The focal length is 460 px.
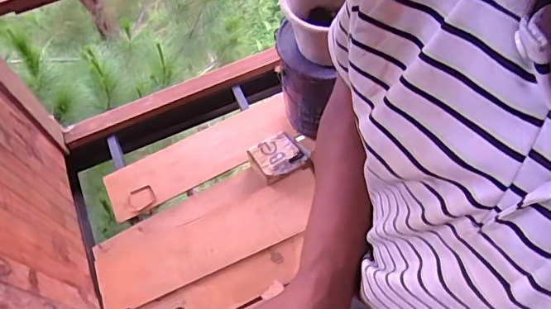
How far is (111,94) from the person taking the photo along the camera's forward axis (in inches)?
87.55

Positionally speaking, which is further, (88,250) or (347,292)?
(88,250)

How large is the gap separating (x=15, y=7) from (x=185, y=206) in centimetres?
73.8

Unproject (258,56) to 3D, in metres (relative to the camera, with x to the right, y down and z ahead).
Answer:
(-0.064, -0.370, 1.751)

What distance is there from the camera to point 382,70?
0.29 metres

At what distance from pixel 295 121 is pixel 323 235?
1.12 meters

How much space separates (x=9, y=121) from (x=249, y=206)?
28.68 inches

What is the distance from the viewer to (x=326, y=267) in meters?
0.39

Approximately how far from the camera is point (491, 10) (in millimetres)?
205

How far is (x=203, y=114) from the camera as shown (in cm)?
184.4

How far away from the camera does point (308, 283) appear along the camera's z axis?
379 millimetres

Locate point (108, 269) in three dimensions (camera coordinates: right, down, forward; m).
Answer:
(-0.514, 0.356, 1.432)

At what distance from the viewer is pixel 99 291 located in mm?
1390

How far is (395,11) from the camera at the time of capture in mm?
263

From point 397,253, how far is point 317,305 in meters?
0.08

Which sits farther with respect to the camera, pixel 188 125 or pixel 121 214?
pixel 188 125

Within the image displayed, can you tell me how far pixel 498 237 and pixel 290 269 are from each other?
4.005 feet

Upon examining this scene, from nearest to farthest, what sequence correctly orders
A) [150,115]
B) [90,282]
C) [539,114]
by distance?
[539,114]
[90,282]
[150,115]

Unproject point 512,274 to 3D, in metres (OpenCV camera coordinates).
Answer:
(0.119, 0.061, 0.234)

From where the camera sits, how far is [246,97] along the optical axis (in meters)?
1.82

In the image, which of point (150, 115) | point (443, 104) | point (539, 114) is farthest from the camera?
point (150, 115)

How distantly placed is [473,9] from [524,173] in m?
0.08

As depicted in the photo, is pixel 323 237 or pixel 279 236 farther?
pixel 279 236
